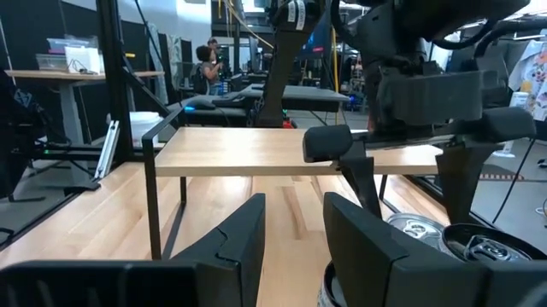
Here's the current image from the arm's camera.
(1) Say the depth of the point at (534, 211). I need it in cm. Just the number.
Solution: 223.7
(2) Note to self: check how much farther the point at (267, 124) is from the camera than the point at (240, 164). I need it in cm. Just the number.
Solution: 38.1
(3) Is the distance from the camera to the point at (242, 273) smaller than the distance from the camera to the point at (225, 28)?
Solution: yes
